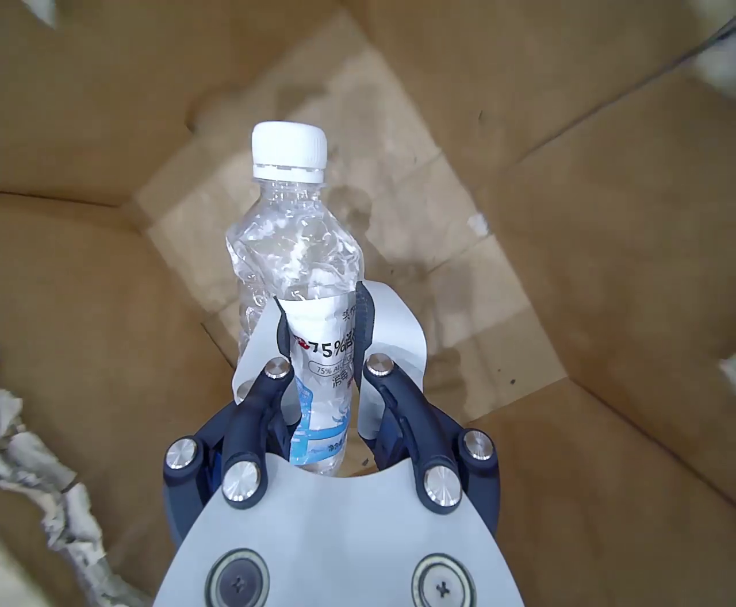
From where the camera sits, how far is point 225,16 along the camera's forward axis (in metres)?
0.12

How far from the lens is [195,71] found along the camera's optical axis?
140 mm

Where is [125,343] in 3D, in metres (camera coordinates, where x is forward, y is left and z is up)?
(0.165, 0.136, -0.029)

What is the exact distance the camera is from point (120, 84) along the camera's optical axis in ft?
0.40

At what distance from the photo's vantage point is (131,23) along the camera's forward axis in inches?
3.94

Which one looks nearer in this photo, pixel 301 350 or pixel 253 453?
pixel 253 453

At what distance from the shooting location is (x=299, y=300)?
0.354ft

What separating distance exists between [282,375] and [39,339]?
5.25 inches

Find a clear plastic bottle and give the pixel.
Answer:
(296, 253)

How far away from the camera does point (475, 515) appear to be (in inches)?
2.45

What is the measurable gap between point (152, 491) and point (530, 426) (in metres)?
0.23

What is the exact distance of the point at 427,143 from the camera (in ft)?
0.58

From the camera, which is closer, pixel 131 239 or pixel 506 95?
pixel 506 95

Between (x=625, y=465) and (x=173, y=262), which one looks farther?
(x=173, y=262)

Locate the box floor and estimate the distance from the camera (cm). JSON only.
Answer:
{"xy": [402, 229], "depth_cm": 19.1}

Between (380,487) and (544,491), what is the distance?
5.67 inches

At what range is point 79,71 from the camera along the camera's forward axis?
10.5cm

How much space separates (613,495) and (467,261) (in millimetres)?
148

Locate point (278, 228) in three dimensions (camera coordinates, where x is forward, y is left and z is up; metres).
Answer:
(0.106, 0.028, 0.026)
